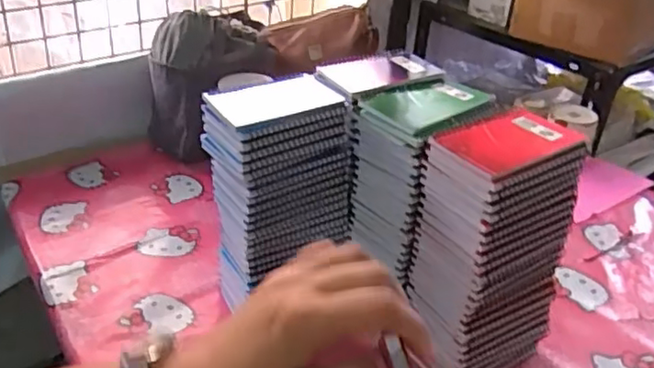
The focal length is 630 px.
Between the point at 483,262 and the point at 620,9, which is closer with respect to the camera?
the point at 483,262

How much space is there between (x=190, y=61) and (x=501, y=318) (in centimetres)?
60.4

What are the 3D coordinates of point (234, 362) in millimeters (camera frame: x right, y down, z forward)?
(-44, 83, 301)

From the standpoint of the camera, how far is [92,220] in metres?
0.927

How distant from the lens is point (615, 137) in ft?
4.344

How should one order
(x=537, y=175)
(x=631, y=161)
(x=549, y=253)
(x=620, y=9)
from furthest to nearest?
(x=631, y=161) → (x=620, y=9) → (x=549, y=253) → (x=537, y=175)

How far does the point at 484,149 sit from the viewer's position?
0.597 metres

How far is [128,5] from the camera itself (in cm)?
104.6

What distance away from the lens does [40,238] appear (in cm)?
88.6

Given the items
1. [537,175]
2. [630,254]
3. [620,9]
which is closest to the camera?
[537,175]

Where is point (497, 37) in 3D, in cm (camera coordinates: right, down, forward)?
(33.6, -29.3, 124.2)

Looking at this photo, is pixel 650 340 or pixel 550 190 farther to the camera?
pixel 650 340

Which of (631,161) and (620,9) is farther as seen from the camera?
(631,161)

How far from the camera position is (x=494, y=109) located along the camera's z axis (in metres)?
0.677

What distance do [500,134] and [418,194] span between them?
10.2 cm

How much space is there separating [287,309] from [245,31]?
83.7cm

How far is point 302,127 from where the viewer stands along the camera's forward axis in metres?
0.650

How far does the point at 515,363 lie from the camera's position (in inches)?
28.71

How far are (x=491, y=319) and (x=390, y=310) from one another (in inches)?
15.70

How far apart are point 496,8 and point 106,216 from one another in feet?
2.844

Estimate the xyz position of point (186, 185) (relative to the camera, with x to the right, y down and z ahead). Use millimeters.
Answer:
(-230, 1, 1010)

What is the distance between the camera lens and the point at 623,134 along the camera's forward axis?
1.336 metres

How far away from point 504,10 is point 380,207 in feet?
2.419
